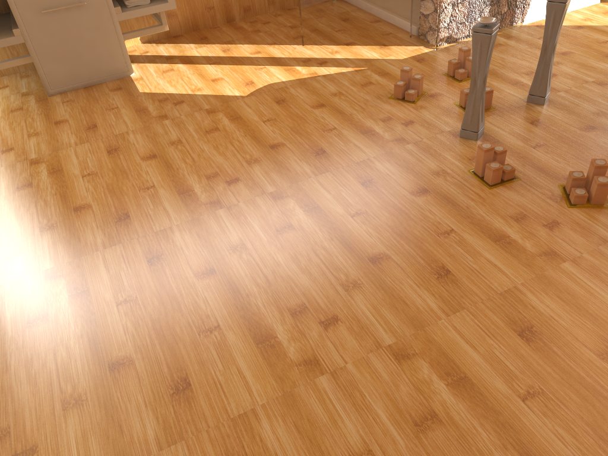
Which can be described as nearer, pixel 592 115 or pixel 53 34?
pixel 592 115

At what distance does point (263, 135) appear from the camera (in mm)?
2374

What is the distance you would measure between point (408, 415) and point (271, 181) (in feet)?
3.60

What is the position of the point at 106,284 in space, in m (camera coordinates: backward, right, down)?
(-1.71, -0.64, 0.18)

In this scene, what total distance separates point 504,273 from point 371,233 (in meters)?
0.44

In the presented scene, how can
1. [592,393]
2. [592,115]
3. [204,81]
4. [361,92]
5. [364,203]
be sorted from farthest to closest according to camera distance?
1. [204,81]
2. [361,92]
3. [592,115]
4. [364,203]
5. [592,393]

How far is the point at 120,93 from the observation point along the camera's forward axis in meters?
2.86

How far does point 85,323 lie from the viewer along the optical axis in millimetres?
1586

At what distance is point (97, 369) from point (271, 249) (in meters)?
0.65

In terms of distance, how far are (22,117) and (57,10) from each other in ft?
1.88

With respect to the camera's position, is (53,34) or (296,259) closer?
(296,259)

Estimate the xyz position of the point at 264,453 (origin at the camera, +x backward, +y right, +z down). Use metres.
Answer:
(-1.22, -0.09, 0.52)

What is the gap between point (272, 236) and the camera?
1822 millimetres

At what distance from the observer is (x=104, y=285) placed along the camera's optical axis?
171 cm

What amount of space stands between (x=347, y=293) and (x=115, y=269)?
2.56 ft

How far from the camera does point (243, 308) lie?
158cm

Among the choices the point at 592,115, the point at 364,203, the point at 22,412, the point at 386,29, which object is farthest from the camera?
the point at 386,29

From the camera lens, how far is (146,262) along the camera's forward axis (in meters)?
1.77

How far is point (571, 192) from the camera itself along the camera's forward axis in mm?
1822

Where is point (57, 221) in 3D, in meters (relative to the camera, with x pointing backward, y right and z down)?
(-2.00, -0.94, -0.02)

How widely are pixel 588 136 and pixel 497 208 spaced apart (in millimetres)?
644

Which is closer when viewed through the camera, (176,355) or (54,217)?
(176,355)

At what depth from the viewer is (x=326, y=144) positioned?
7.43 feet
